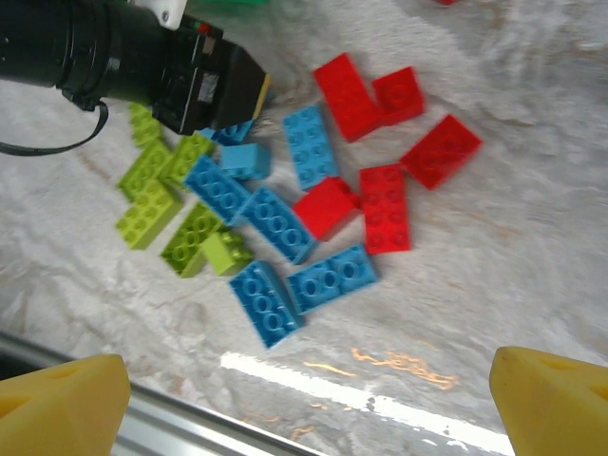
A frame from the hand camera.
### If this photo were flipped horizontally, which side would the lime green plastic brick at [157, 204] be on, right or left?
Right.

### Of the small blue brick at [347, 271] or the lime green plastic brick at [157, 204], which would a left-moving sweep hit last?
The lime green plastic brick.

